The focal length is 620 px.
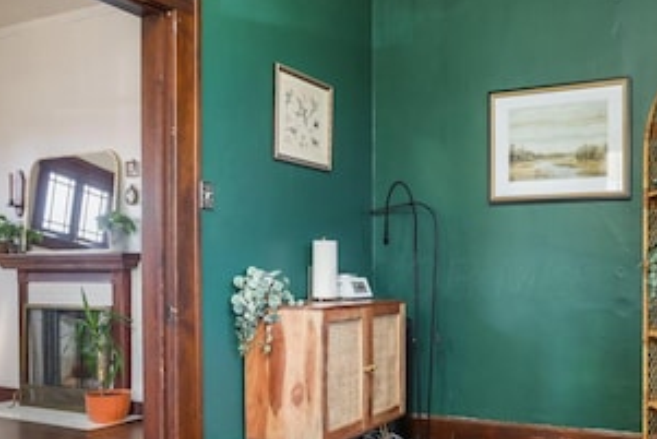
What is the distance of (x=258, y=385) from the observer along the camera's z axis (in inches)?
115

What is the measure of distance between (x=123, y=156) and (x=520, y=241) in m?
3.18

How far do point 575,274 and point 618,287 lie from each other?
246 mm

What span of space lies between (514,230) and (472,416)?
1105 millimetres

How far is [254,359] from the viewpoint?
2.94 m

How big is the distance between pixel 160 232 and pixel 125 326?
8.08ft

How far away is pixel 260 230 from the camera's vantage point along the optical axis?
123 inches

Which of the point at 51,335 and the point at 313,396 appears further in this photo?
the point at 51,335

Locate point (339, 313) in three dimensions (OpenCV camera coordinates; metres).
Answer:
(0.06, 0.43, 2.88)

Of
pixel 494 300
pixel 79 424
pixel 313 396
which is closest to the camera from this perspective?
pixel 313 396

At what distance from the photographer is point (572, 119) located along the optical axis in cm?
326

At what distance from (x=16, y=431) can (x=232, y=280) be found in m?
2.47

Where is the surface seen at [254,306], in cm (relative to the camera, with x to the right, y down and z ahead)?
(-31, 40, 290)

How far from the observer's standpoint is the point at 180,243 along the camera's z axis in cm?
273

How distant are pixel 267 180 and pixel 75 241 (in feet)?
8.97

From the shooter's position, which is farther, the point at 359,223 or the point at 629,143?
the point at 359,223

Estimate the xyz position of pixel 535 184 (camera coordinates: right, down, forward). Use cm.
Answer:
(116, -20, 334)

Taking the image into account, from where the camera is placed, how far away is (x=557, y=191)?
10.7 ft

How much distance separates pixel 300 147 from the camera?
337 cm

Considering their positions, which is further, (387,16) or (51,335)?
(51,335)

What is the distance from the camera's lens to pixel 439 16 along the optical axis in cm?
377

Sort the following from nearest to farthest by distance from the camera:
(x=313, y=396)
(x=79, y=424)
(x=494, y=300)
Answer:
(x=313, y=396) < (x=494, y=300) < (x=79, y=424)

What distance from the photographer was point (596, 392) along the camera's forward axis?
3.05 meters
